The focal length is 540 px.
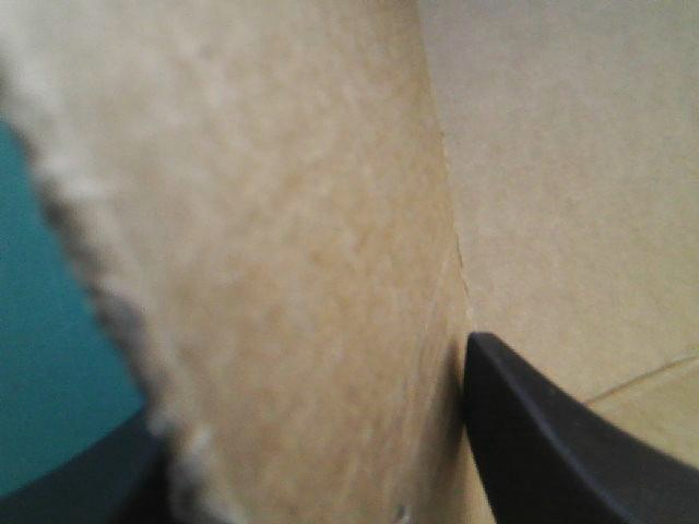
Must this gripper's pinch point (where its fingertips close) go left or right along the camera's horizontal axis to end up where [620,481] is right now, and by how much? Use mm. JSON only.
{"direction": "right", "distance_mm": 31}

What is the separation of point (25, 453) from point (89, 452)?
0.26m

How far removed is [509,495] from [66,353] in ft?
0.91

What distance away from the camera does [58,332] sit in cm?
30.4

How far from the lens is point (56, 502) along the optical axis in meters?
0.06

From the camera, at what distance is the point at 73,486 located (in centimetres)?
6.7

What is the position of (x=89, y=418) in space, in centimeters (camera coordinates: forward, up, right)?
(29.2, -9.8, -13.7)

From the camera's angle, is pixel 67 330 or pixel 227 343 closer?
pixel 227 343

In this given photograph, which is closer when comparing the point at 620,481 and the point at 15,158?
the point at 620,481

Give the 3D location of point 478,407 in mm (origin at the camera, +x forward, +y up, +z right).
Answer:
(106, -34, 26)

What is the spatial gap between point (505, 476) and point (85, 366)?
0.883 ft

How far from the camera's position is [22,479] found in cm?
28.0

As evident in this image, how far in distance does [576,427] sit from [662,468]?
13 millimetres

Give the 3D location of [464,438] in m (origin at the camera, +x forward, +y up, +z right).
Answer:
(0.115, -0.043, 0.025)

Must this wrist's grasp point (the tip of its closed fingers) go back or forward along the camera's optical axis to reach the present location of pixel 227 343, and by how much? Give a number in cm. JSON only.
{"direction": "back", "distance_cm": 6.5}

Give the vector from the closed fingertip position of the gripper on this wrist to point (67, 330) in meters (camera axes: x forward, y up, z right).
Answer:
(0.185, -0.022, -0.157)

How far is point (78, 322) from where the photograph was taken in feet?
1.01

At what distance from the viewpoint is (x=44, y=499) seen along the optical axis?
0.06 meters

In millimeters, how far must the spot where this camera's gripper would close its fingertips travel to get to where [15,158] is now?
303

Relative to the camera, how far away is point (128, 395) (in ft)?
0.98

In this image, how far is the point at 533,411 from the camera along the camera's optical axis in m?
0.08

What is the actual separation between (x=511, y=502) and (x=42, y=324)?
290mm

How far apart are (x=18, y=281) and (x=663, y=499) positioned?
0.33 meters

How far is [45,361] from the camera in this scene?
29.9cm
